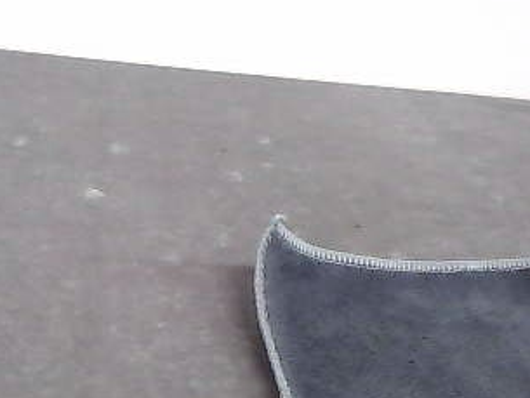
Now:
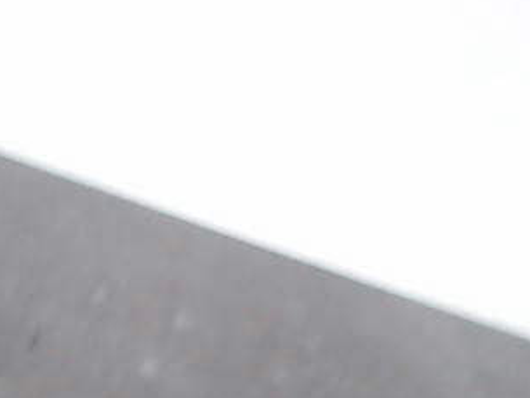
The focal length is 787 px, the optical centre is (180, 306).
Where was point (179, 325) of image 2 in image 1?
[117, 150]
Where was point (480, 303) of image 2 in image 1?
[430, 70]
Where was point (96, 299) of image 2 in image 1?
[19, 144]
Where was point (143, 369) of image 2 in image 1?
[87, 194]
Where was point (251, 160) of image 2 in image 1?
out of view
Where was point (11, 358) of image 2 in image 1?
out of view
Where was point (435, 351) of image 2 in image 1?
[395, 123]
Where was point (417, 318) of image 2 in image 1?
[369, 100]
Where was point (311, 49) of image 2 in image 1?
out of view
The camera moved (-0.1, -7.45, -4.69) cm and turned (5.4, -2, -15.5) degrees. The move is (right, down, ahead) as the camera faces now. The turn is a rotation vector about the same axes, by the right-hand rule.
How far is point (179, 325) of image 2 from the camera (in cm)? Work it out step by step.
Same point in image 1: (117, 150)
Lens distortion: small
Corrected for the turn = (117, 150) rotated by (-5.4, 2, 15.5) degrees = (178, 218)
Disparity in y = 218 - 325 = -107 px
Pixels from centre = 218 - 306 = -88 px
Depth = (focal length * move down - pixels from centre * move ahead) / disparity = (787 * (-7.45) - (-88) * (-4.69)) / (-107) = (-5863.15 - 412.72) / (-107) = -6275.87 / (-107) = 58.7 cm
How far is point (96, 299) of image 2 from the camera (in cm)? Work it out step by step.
Same point in image 1: (19, 144)
Lens distortion: small
Corrected for the turn = (19, 144) rotated by (-5.4, 2, 15.5) degrees = (88, 187)
Disparity in y = 187 - 299 = -112 px
Pixels from centre = 187 - 306 = -119 px
Depth = (focal length * move down - pixels from centre * move ahead) / disparity = (787 * (-7.45) - (-119) * (-4.69)) / (-112) = (-5863.15 - 558.11) / (-112) = -6421.26 / (-112) = 57.3 cm
